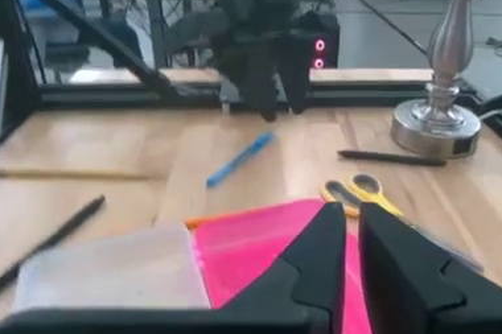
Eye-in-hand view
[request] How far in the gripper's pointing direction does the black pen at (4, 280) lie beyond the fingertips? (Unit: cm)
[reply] ~20.5 centimeters
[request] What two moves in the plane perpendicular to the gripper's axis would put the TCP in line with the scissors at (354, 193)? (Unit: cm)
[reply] right by 3.6 centimeters; down by 16.2 centimeters
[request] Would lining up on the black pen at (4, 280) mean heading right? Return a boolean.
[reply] false
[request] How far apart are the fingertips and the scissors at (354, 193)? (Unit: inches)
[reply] ~15.4 inches
